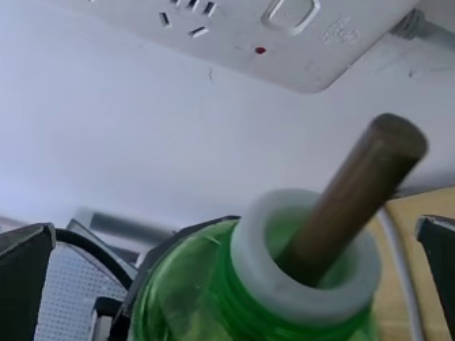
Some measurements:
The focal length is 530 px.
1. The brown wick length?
27 millimeters.
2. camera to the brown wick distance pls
69 millimeters.
